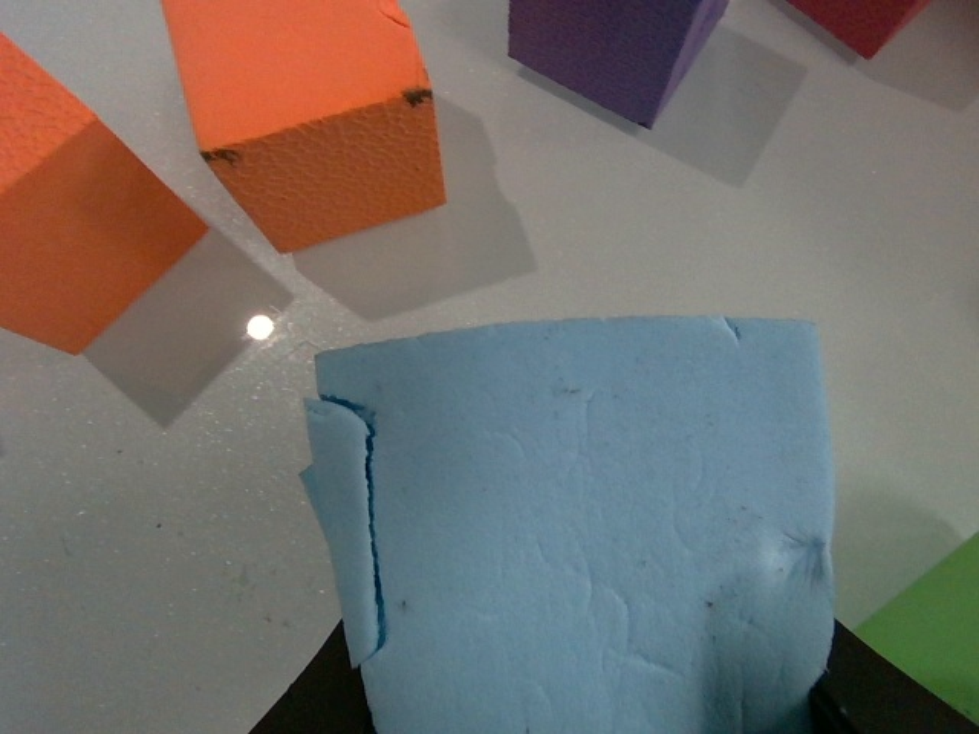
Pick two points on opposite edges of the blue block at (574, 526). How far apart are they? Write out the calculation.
Physical span ≈ 5.6 cm
Endpoints: (323, 526), (831, 526)
Apparent span = 831 − 323 = 508 px
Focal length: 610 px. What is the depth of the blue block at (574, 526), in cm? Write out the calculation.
Distance from the camera = focal length × physical span / apparent span = 610 × 5.6 / 508 = 6.7 cm
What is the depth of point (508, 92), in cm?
22.4
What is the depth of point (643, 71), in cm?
19.3
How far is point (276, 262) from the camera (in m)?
0.209
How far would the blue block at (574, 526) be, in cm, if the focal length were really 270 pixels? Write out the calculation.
Distance from the camera = focal length × physical span / apparent span = 270 × 5.6 / 508 = 3.0 cm
